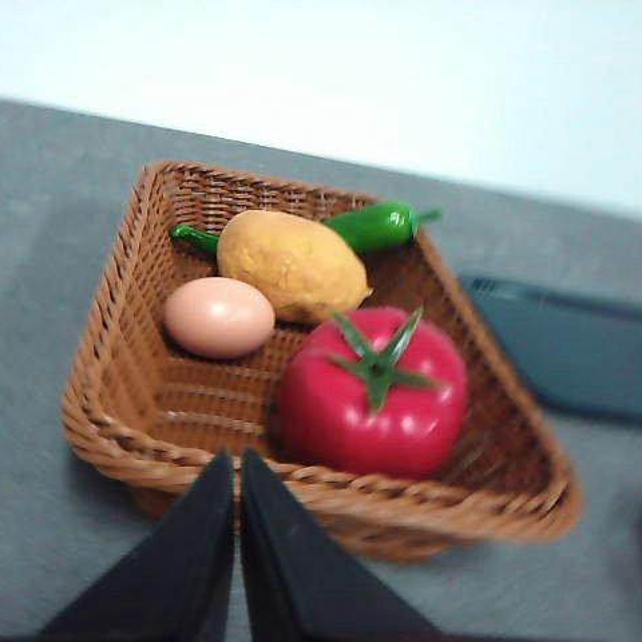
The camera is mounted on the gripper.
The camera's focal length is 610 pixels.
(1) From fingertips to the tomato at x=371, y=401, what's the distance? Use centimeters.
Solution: 12.0 centimeters
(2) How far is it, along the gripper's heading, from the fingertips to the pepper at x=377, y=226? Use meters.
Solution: 0.288 meters
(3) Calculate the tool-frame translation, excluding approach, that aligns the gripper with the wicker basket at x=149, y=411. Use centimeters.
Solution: 4.2 centimeters to the left, 6.6 centimeters down
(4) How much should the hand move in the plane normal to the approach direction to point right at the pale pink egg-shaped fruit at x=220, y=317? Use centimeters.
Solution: 1.0 centimeters to the left, 3.5 centimeters down
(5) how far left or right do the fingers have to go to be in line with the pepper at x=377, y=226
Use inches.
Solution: 3.6 inches to the right
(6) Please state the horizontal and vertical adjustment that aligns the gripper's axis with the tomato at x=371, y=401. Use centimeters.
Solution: 5.0 centimeters to the right, 3.9 centimeters down
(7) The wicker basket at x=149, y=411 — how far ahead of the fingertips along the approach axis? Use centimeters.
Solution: 14.4 centimeters
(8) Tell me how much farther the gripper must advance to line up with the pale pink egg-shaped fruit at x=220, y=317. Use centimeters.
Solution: 18.4 centimeters
